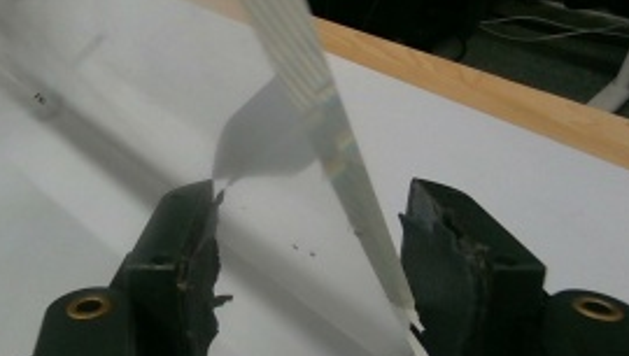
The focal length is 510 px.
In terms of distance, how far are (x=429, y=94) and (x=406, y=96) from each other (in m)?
0.017

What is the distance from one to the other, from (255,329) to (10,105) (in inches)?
10.91

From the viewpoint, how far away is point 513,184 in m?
0.298

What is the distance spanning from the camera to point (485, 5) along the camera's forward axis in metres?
1.896

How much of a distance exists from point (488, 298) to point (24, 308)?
8.75 inches

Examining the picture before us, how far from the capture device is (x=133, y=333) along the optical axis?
0.208 ft

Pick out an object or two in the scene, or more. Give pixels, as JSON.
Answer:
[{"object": "strip", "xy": [301, 66]}]

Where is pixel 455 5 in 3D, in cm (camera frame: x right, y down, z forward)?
(46.8, -58.0, 178.9)

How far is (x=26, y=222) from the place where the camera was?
26.7 centimetres

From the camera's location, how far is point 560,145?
326 mm

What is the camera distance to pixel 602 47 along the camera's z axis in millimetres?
1790

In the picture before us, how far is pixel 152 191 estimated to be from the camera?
0.947ft

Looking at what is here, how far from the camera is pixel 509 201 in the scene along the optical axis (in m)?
0.287

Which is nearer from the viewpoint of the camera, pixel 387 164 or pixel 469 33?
pixel 387 164

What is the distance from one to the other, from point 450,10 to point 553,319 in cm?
187.2

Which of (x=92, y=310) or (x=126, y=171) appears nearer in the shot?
(x=92, y=310)

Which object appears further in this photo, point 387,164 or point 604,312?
point 387,164

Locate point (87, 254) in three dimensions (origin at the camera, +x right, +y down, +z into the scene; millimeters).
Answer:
(-117, 40, 249)
